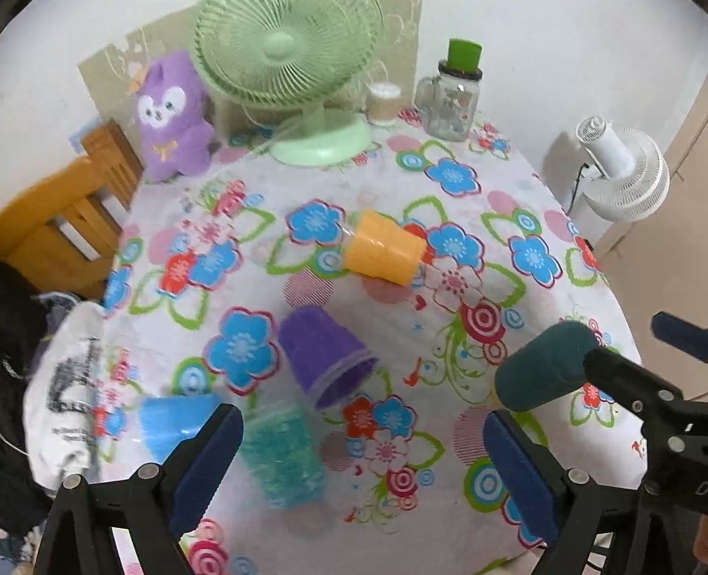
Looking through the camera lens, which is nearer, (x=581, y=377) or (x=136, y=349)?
(x=581, y=377)

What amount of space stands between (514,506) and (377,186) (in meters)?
0.424

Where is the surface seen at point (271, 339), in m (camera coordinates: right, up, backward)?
(-0.085, -0.052, -0.305)

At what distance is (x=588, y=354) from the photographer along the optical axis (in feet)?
0.353

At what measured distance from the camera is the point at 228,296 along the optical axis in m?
0.333

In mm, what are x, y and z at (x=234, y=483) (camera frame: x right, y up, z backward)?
(-115, -180, -231)

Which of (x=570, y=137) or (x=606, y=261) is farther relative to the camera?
(x=606, y=261)

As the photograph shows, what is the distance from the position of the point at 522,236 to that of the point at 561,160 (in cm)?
62.4

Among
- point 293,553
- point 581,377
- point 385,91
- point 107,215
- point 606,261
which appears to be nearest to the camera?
point 581,377

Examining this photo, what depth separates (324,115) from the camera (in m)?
0.440

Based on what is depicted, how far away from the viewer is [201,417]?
215 millimetres

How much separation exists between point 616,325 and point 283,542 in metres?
0.472

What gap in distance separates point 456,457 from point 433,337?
0.122 m

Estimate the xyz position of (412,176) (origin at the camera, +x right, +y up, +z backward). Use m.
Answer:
(0.084, 0.166, -0.430)

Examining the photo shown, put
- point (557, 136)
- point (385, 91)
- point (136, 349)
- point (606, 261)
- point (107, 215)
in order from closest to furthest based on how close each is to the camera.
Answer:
point (136, 349) → point (385, 91) → point (107, 215) → point (557, 136) → point (606, 261)

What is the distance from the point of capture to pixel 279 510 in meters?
0.219

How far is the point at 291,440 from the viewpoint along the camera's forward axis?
203mm

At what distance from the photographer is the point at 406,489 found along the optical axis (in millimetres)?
228

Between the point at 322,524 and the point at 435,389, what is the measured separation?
0.545 ft

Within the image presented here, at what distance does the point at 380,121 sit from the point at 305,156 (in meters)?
0.166

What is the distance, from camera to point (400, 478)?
0.768 feet

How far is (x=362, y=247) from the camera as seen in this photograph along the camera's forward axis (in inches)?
11.47

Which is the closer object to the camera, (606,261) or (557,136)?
(557,136)
